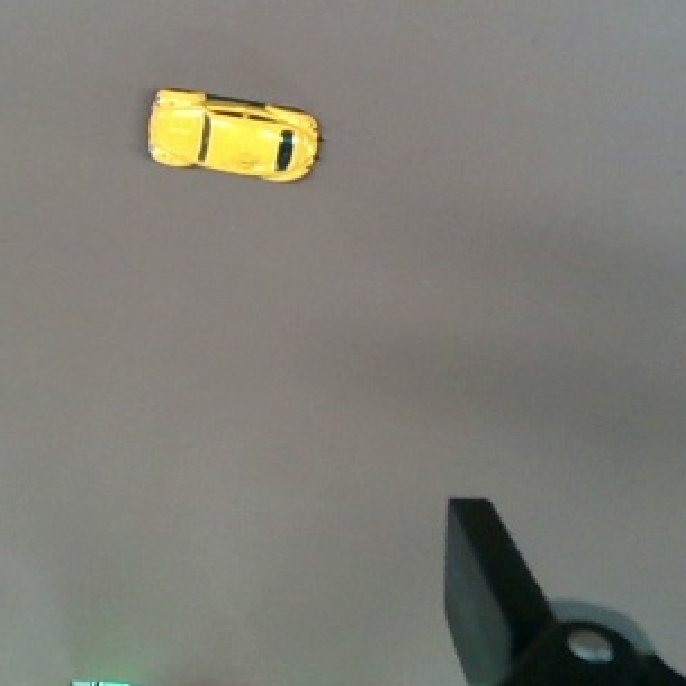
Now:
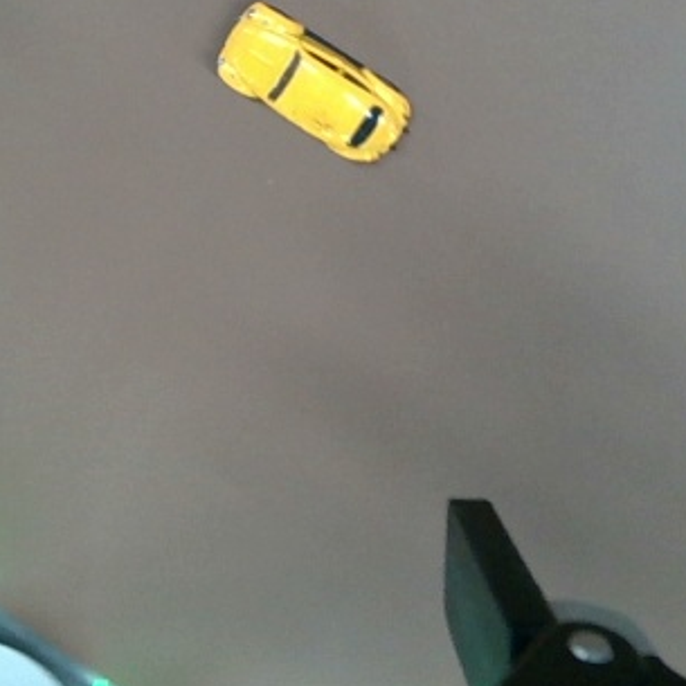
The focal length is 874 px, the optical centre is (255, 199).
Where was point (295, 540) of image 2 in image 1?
[389, 522]
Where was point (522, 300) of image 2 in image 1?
[477, 235]
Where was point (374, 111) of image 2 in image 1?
[285, 135]
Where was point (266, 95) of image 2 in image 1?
[197, 159]
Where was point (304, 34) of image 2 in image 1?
[207, 99]
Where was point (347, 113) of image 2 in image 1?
[265, 146]
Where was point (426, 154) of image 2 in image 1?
[346, 152]
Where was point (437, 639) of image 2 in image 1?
[548, 558]
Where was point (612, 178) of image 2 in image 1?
[500, 107]
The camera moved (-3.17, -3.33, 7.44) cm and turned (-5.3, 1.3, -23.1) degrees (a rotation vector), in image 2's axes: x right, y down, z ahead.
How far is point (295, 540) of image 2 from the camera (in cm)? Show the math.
In image 1: (389, 522)
Lens distortion: small
With the camera's turn undone = (389, 522) rotated by (5.3, -1.3, 23.1) degrees = (248, 456)
Parallax in y = 456 - 540 = -84 px
Pixels from centre = 456 - 199 = 257 px
Depth = (focal length * move down - pixels from centre * move ahead) / parallax = (874 * (-3.33) - 257 * 7.44) / (-84) = (-2910.42 - 1912.08) / (-84) = -4822.5 / (-84) = 57.4 cm
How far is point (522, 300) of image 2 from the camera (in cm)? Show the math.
In image 1: (477, 235)
Lens distortion: small
With the camera's turn undone = (477, 235) rotated by (5.3, -1.3, 23.1) degrees = (440, 236)
Parallax in x = 440 - 522 = -82 px
Pixels from centre = 440 - 255 = 185 px
Depth = (focal length * move right - pixels from centre * move ahead) / parallax = (874 * (-3.17) - 185 * 7.44) / (-82) = (-2770.58 - 1376.4) / (-82) = -4146.98 / (-82) = 50.6 cm
